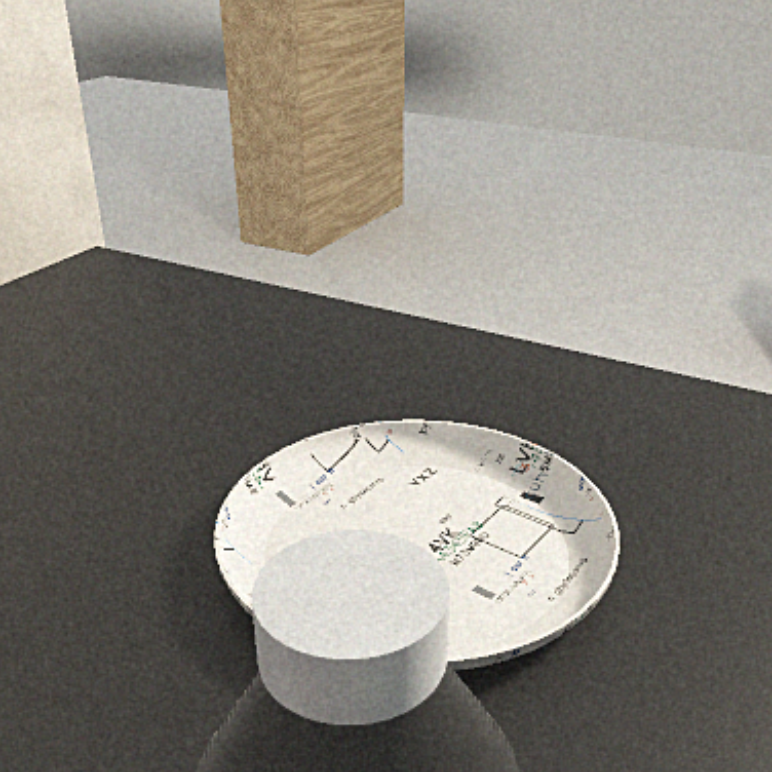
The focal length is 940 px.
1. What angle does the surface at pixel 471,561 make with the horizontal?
approx. 0 deg
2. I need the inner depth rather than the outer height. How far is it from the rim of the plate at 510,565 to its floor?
approx. 0.5 inches
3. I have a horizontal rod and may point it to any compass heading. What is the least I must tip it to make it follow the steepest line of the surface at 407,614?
approx. 0 deg
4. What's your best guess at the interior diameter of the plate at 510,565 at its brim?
approx. 6.1 inches
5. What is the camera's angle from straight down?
approx. 62 deg
